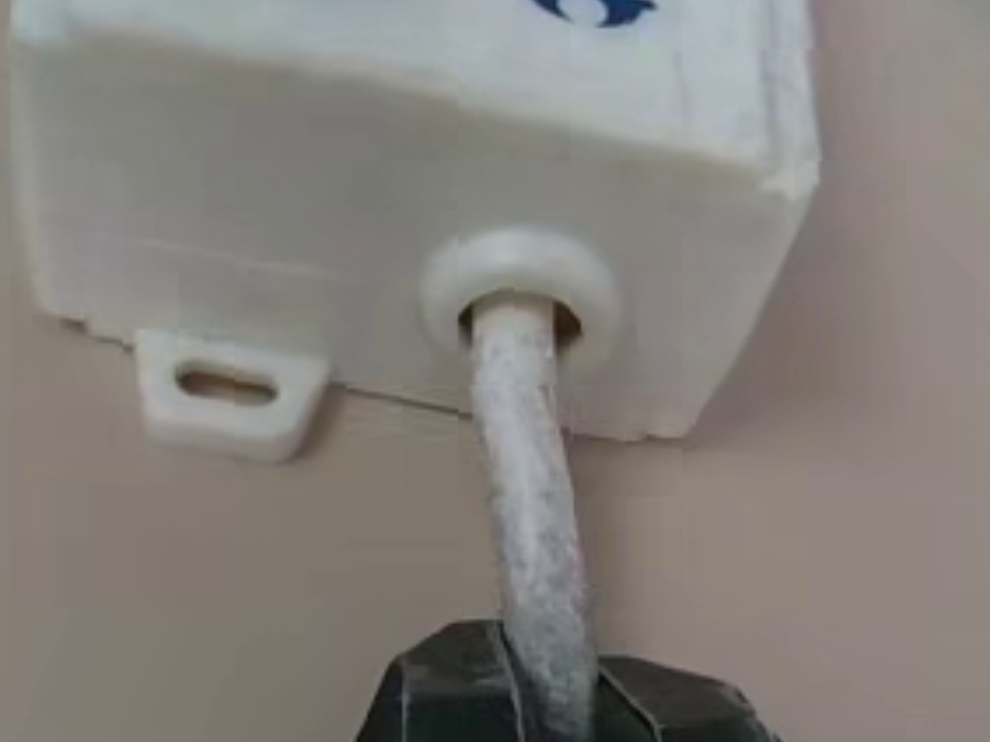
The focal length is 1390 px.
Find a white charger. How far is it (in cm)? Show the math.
Pixel: (414, 8)
Edges: (15, 85), (809, 85)
Size in the image = 809 - 15 = 794 px
Physical size ≈ 6.4 cm
Depth = focal length × physical size / size in the image = 1390 × 6.4 / 794 = 11.2 cm
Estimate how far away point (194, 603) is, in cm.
12.0
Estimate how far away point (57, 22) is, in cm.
10.0
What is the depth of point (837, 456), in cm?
14.2
